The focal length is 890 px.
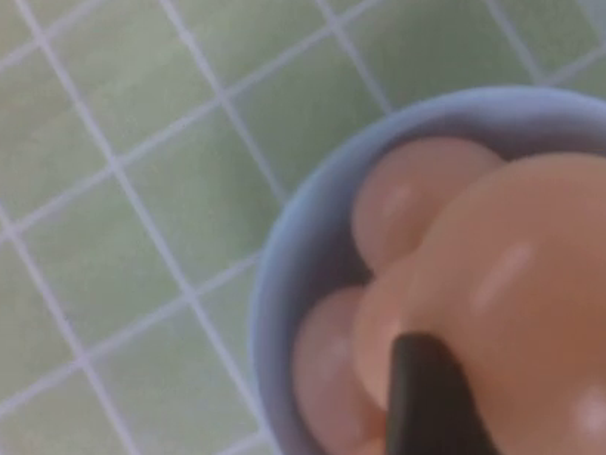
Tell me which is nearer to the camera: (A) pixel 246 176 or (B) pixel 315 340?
(B) pixel 315 340

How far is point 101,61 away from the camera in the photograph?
0.292 meters

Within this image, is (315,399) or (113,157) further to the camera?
(113,157)

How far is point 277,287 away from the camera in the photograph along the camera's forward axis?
0.234 metres

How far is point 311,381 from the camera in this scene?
0.757ft

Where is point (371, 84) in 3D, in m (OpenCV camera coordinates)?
(0.021, -0.044, 0.279)

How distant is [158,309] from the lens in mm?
284

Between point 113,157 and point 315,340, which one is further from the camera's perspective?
point 113,157

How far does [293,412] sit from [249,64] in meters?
0.114

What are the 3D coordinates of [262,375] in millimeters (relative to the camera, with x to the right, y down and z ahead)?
(-11, 39, 231)

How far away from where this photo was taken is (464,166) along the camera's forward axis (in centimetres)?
22.2

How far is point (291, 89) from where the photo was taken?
282 mm

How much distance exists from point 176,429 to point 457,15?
155mm

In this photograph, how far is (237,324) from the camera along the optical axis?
28.0cm

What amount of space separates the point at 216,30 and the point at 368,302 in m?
0.130

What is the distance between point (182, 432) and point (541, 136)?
0.140 m

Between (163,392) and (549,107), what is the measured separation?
0.145 metres

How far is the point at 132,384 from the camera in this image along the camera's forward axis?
284mm

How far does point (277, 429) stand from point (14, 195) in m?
0.126

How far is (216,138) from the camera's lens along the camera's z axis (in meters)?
0.285

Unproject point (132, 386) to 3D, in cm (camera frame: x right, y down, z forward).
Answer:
(-5.5, 5.1, 28.4)
